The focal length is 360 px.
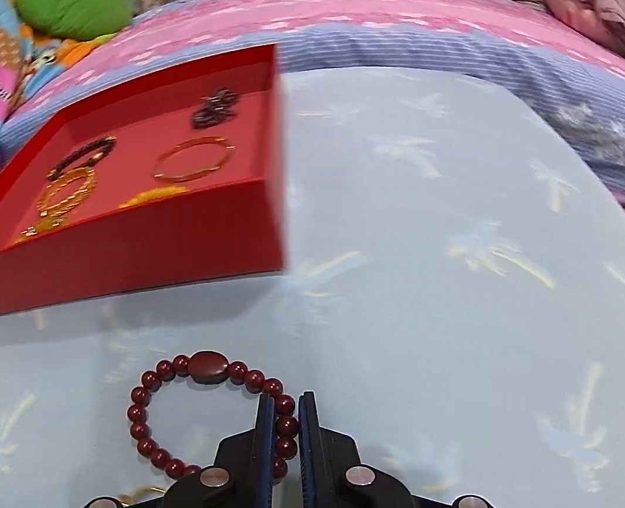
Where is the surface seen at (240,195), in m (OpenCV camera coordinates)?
(-0.026, -0.022, 0.130)

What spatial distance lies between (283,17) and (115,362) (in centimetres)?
53.6

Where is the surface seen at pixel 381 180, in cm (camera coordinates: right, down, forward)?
(4.0, -4.3, 20.5)

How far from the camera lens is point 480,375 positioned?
122 mm

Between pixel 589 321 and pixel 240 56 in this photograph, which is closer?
pixel 589 321

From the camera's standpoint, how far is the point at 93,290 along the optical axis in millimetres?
162

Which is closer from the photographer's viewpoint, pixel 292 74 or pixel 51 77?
pixel 292 74

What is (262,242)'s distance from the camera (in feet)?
0.488

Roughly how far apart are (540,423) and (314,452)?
0.297ft

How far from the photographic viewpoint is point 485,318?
0.139 metres

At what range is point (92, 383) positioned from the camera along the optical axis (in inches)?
5.30

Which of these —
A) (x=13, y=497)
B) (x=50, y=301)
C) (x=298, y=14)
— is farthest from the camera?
(x=298, y=14)

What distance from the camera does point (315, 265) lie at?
0.166 metres

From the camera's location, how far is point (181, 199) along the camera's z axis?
129mm

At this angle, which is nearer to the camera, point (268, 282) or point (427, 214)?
point (268, 282)

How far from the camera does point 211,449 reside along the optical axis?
113mm

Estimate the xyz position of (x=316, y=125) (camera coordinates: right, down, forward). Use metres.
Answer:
(0.004, -0.096, 0.261)

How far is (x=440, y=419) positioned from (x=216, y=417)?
0.270 ft

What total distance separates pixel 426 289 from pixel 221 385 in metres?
0.094

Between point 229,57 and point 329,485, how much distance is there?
0.339 metres

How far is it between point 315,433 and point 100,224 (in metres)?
0.116

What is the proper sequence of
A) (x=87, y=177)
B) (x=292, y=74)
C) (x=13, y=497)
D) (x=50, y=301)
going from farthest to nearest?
(x=292, y=74)
(x=87, y=177)
(x=50, y=301)
(x=13, y=497)

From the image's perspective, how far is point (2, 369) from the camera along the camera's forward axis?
14.3 centimetres
